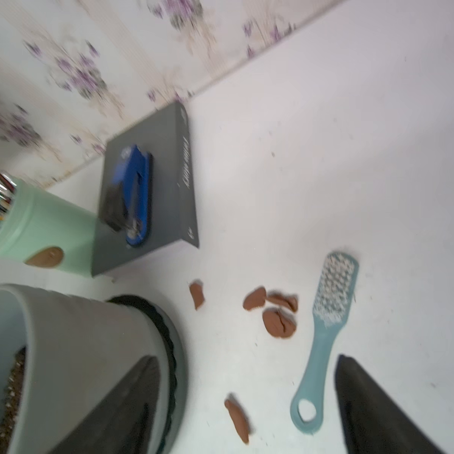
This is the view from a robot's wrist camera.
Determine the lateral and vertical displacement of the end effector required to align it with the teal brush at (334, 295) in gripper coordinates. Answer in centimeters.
right 9.5 centimetres / down 8.7 centimetres
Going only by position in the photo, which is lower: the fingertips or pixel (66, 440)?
pixel (66, 440)
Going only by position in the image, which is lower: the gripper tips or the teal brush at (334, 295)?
the gripper tips
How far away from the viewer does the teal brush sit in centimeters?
26.0 centimetres
